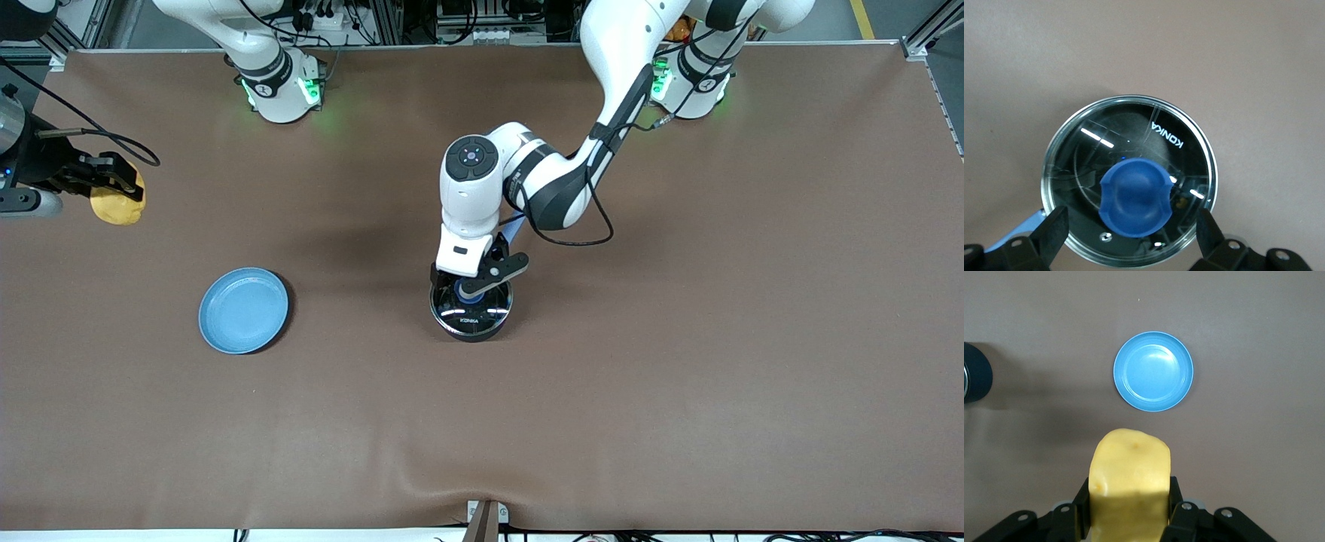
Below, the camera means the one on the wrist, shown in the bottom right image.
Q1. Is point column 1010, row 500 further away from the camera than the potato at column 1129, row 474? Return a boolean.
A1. true

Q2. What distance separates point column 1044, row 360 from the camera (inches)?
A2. 22.2 inches

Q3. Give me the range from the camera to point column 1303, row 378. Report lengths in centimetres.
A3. 55.2 centimetres

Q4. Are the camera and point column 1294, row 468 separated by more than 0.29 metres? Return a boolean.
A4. true

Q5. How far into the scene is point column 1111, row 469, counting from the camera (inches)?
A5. 5.1 inches

